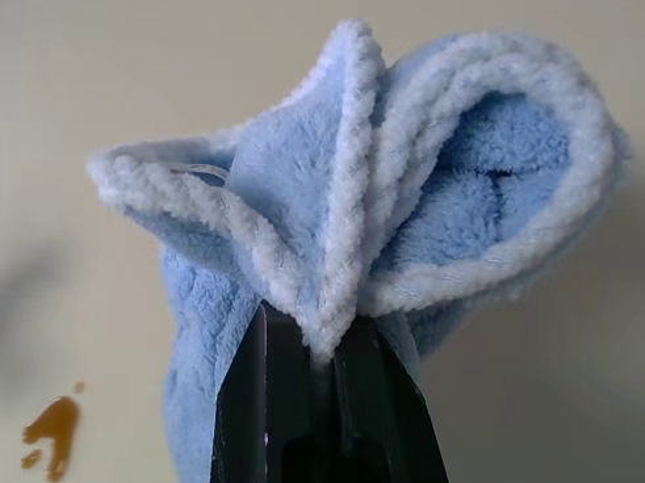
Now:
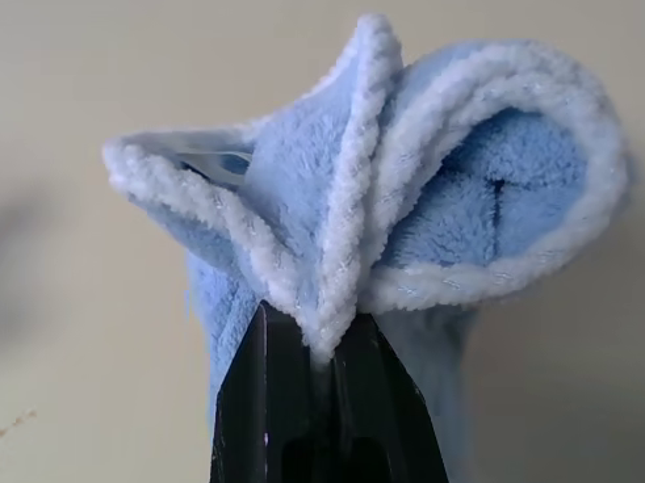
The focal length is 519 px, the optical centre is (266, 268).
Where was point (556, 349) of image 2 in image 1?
[499, 383]
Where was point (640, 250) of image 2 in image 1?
[580, 281]
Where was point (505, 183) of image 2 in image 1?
moved
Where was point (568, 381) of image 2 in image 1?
[509, 415]
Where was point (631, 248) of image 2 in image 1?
[571, 280]
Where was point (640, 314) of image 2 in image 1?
[579, 347]
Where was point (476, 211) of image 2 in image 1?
moved
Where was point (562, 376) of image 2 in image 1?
[504, 410]
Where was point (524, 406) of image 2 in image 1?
[467, 441]
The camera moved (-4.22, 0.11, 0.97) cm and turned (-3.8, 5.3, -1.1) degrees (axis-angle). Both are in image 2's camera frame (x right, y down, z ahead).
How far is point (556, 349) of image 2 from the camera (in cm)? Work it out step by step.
Same point in image 1: (499, 383)
Lens distortion: small
Without the rotation = (499, 383) rotated by (3.8, -5.3, 1.1) degrees = (439, 348)
Parallax in x = 439 - 556 = -117 px
Pixels from centre = 439 - 266 = 173 px
Depth = (focal length * move right - pixels from centre * move ahead) / parallax = (519 * (-4.22) - 173 * 0.97) / (-117) = (-2190.18 - 167.81) / (-117) = -2357.99 / (-117) = 20.2 cm
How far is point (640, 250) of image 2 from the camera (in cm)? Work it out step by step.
Same point in image 1: (580, 281)
Lens distortion: small
Without the rotation = (580, 281) rotated by (3.8, -5.3, 1.1) degrees = (518, 252)
Parallax in x = 518 - 640 = -122 px
Pixels from centre = 518 - 266 = 252 px
Depth = (focal length * move right - pixels from centre * move ahead) / parallax = (519 * (-4.22) - 252 * 0.97) / (-122) = (-2190.18 - 244.44) / (-122) = -2434.62 / (-122) = 20.0 cm
